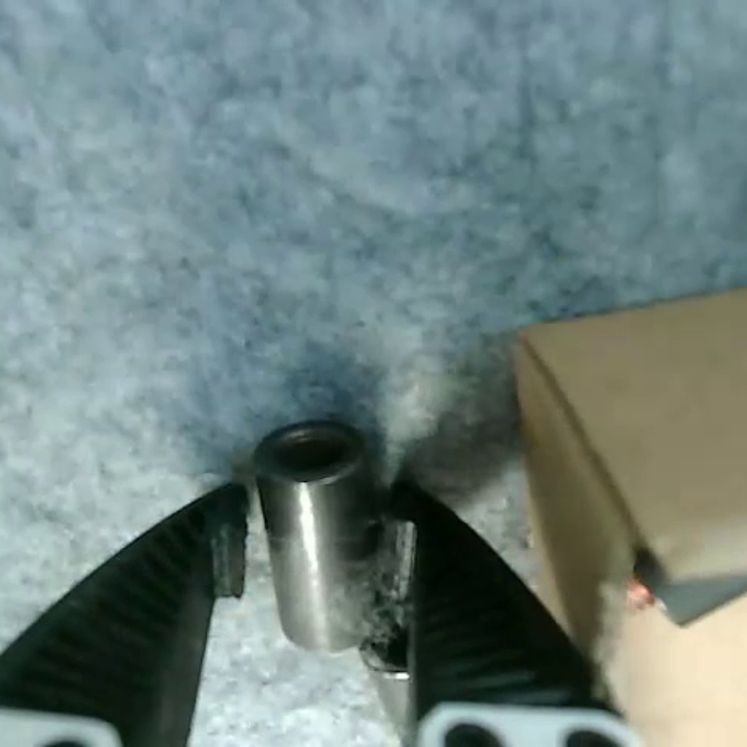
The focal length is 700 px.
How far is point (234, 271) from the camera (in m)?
0.100
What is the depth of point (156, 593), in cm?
9.7
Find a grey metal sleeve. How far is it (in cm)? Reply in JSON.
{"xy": [313, 484], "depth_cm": 9.5}
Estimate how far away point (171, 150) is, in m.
0.094
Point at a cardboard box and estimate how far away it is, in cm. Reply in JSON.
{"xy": [655, 452], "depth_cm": 7.1}
